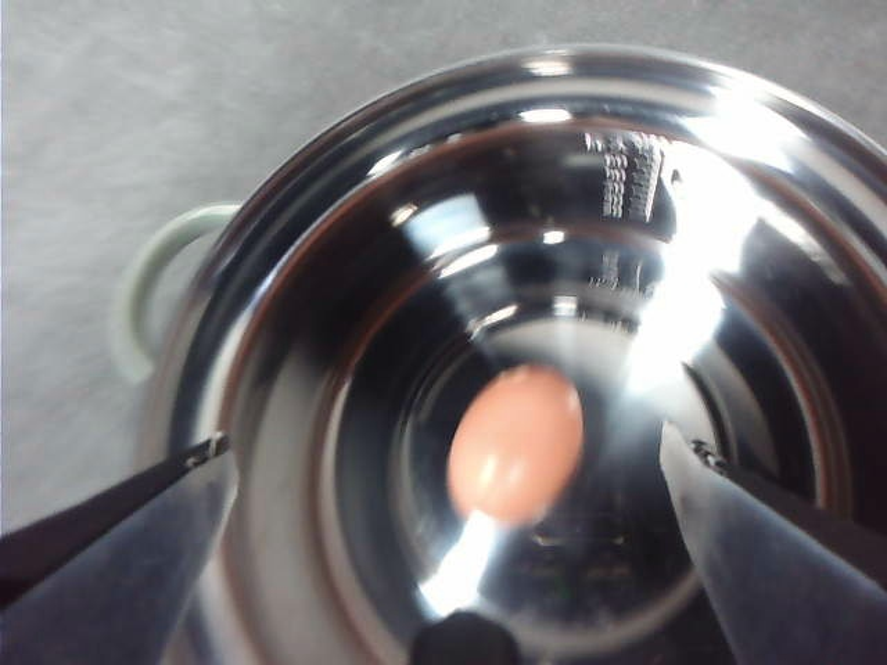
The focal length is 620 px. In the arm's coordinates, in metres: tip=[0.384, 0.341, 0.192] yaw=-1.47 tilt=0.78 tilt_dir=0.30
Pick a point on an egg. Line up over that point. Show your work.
Egg: at (516, 441)
Spot straight below the gripper: (500, 501)
Error right in the image: about 0.006 m
Error up in the image: about 0.019 m
Image right, in the arm's axes = (cos(yaw), sin(yaw)) = (cos(-1.47), sin(-1.47)) = (0.101, -0.995)
Image up, in the arm's axes = (-sin(yaw), cos(yaw)) = (0.995, 0.101)
Move = error right * image right + error up * image up = 0.006 * (0.101, -0.995) + 0.019 * (0.995, 0.101) = (0.020, -0.004) m
Goal = tip + move = (0.384, 0.341) + (0.020, -0.004) = (0.404, 0.337) m
Distance to move = sqrt(0.020^2 + (-0.004)^2) = 0.02040 m
Lined up before the move (within 0.02 m)? 0.02040 >= 0.02, so no
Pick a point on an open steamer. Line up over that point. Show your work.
Open steamer: at (458, 348)
Spot straight below the gripper: (500, 501)
Error right in the image: about -0.021 m
Error up in the image: about 0.068 m
Image right, in the arm's axes = (cos(yaw), sin(yaw)) = (cos(-1.47), sin(-1.47)) = (0.101, -0.995)
Image up, in the arm's axes = (-sin(yaw), cos(yaw)) = (0.995, 0.101)
Move = error right * image right + error up * image up = -0.021 * (0.101, -0.995) + 0.068 * (0.995, 0.101) = (0.066, 0.028) m
Goal = tip + move = (0.384, 0.341) + (0.066, 0.028) = (0.450, 0.369) m
Distance to move = sqrt(0.066^2 + 0.028^2) = 0.072 m
Lined up before the move (within 0.02 m)? 0.072 >= 0.02, so no
